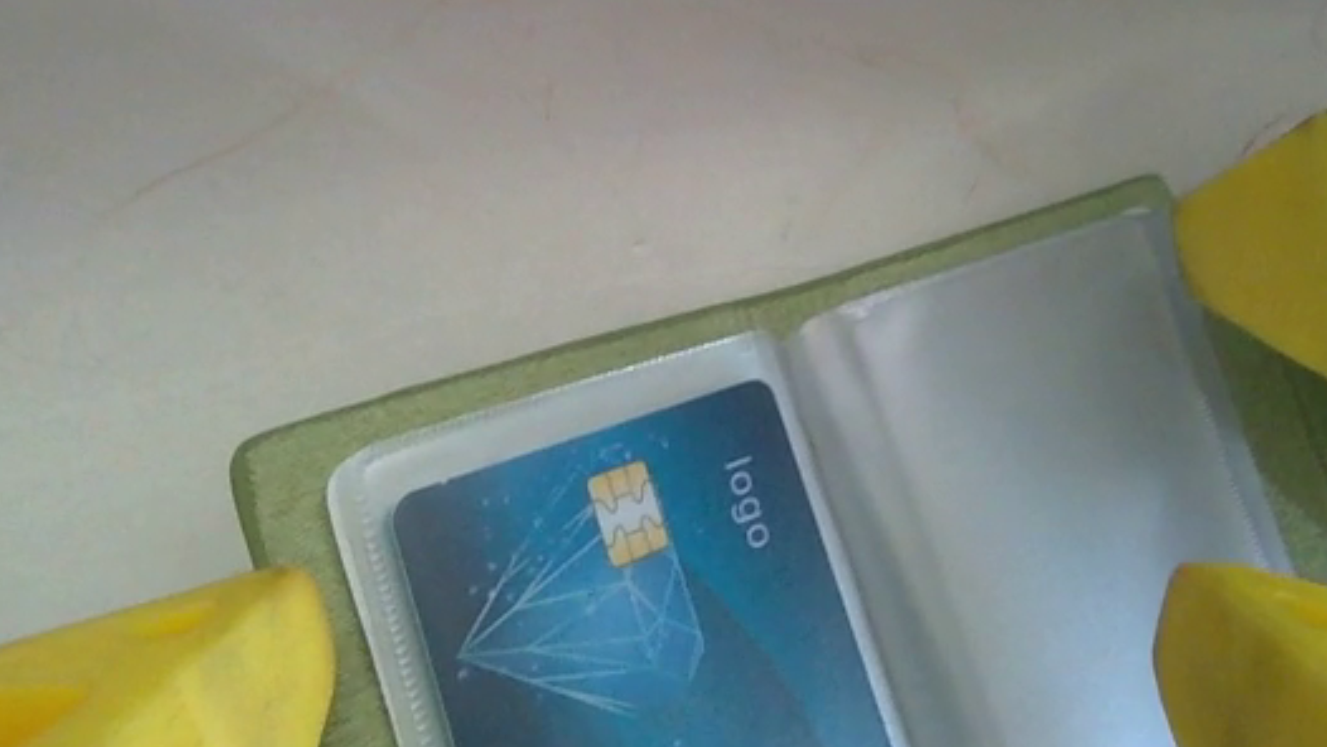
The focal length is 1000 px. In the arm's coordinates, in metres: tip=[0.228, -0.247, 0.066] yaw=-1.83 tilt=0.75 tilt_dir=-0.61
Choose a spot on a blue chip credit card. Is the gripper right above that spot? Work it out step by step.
Blue chip credit card: pixel (642, 642)
Going straight down, the gripper lands at: (649, 585)
Error right in the picture ≈ 0.000 m
Error up in the picture ≈ -0.006 m
Picture right, in the arm's axes = (cos(yaw), sin(yaw)) = (cos(-1.83), sin(-1.83)) = (-0.256, -0.967)
Picture up, in the arm's axes = (-sin(yaw), cos(yaw)) = (0.967, -0.256)
Move = error right × picture right + error up × picture up = 0.000 × (-0.256, -0.967) + (-0.006) × (0.967, -0.256) = (-0.006, 0.002) m
Target = tip + move = (0.228, -0.247) + (-0.006, 0.002) = (0.222, -0.245) m
Distance to move = √((-0.006)² + 0.002²) = 0.006 m
Lined up (within 0.02 m)? 0.006 < 0.02, so yes
